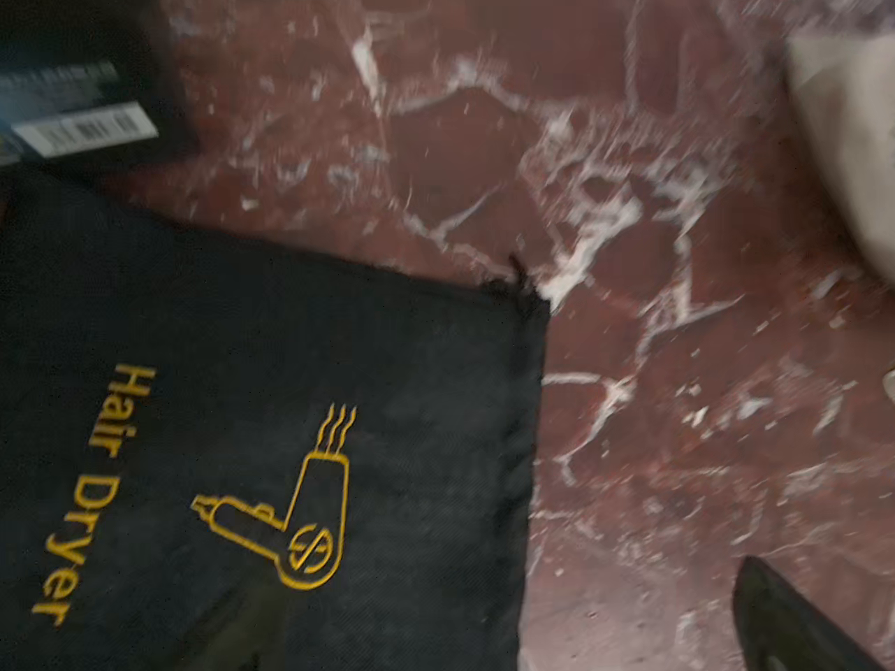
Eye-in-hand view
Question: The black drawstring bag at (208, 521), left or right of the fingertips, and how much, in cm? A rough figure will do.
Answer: 13 to the left

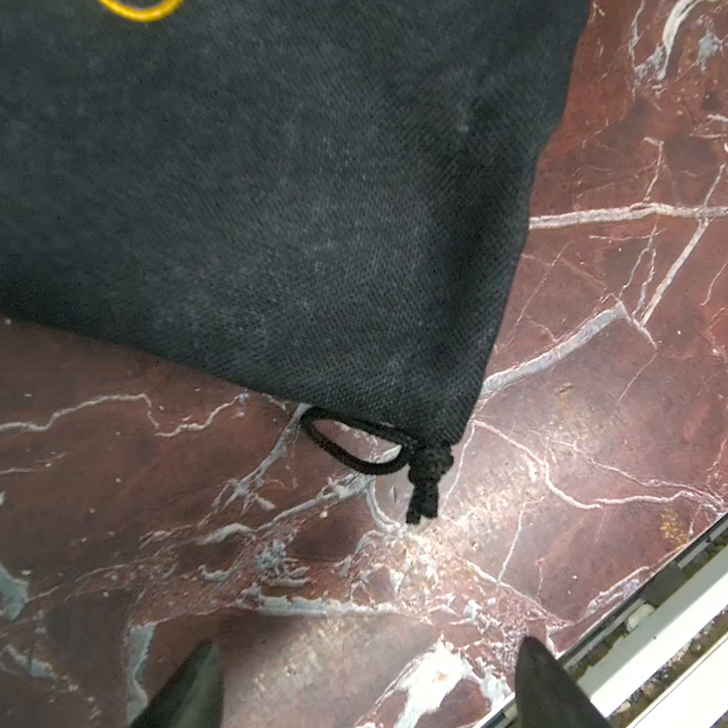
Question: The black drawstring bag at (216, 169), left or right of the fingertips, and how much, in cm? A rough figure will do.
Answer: 4 to the left

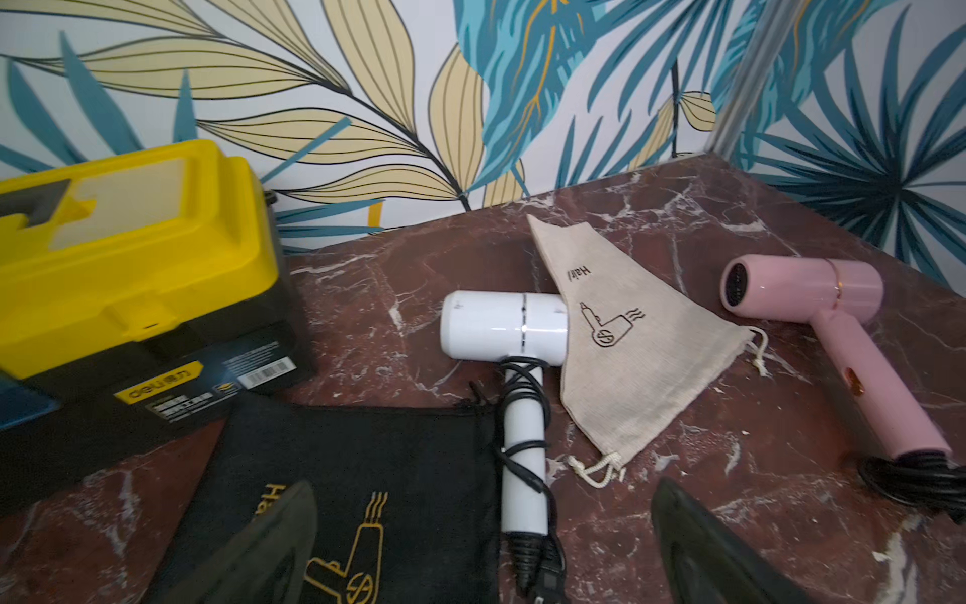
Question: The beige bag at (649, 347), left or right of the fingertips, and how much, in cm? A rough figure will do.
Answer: 18 to the right

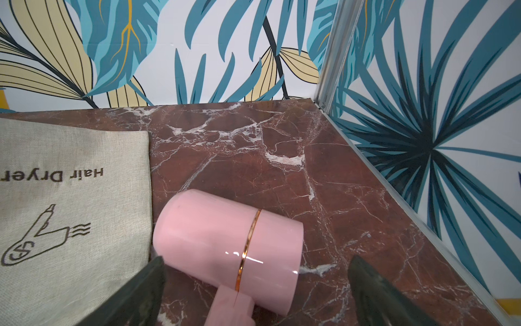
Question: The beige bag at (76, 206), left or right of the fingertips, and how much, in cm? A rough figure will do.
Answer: 22 to the left

